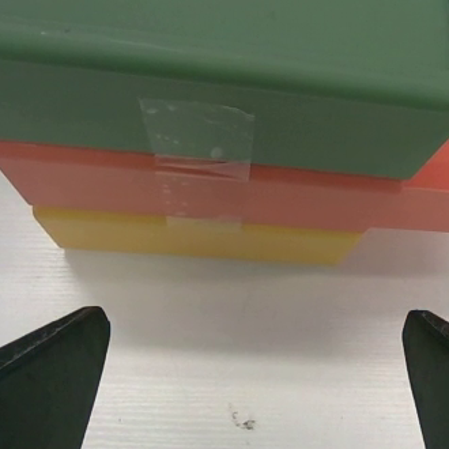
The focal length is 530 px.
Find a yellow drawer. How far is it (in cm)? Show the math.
Location: (76, 229)
Edge pixels: (42, 226), (349, 251)
Span in pixels = √((349 − 42)² + (251 − 226)²) = 308 px
Real span ≈ 18.9 cm
Distance from the camera = focal length × real span ÷ span in pixels = 530 × 18.9 ÷ 308 = 32.5 cm
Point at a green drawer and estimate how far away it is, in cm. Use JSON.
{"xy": [290, 45], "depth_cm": 18.6}
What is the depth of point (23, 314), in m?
0.352
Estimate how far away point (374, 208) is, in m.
0.280
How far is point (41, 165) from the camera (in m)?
0.237
